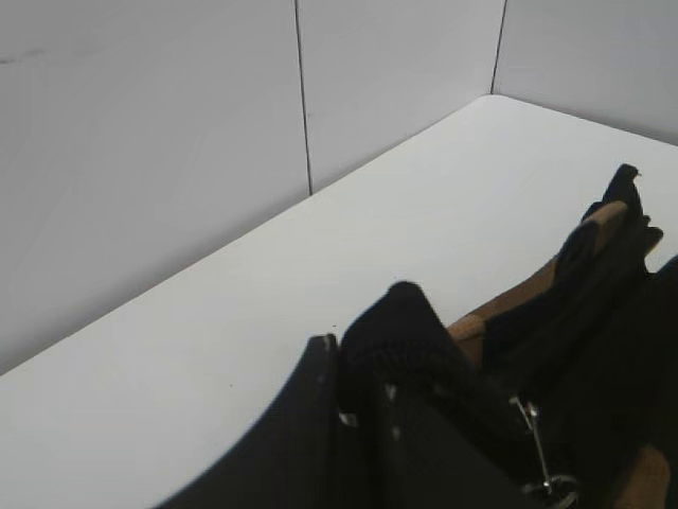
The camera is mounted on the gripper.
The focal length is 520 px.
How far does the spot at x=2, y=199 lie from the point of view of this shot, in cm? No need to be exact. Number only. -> 34
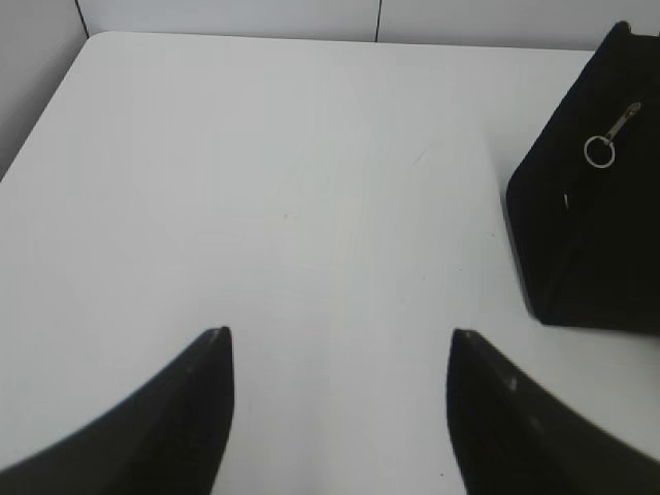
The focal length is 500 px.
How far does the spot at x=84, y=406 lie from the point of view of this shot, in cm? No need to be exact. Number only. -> 29
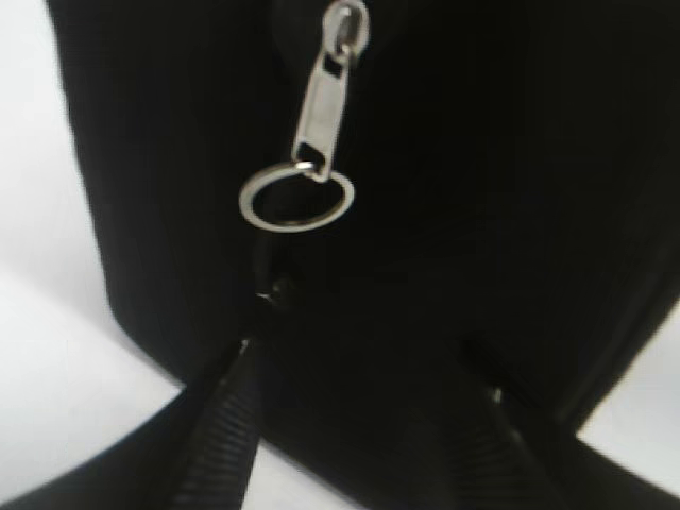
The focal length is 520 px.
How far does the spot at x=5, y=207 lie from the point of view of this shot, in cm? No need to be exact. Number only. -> 24
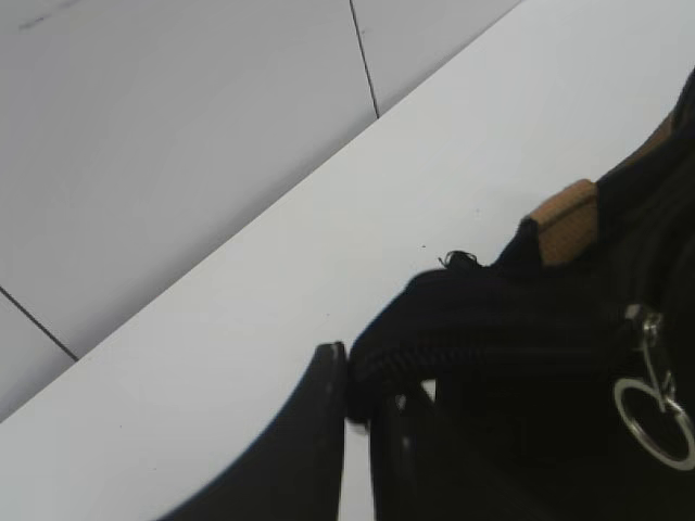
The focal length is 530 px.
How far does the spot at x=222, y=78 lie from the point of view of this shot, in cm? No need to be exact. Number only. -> 40
